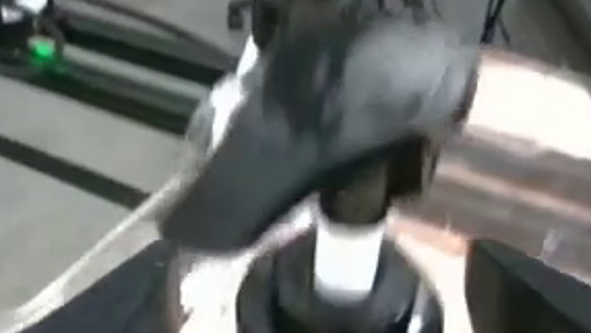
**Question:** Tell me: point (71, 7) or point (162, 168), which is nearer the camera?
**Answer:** point (71, 7)

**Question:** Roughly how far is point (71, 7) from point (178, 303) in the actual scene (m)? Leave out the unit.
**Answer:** 0.424

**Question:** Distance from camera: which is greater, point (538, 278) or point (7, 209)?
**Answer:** point (7, 209)

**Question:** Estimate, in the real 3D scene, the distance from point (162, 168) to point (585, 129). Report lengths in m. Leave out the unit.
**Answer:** 1.440

